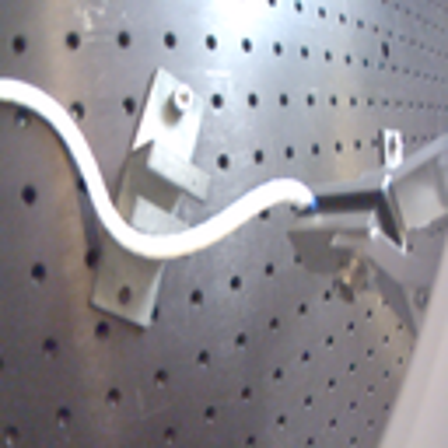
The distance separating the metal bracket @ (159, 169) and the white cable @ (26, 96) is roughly 0.05 metres.
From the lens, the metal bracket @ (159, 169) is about 0.13 metres away.
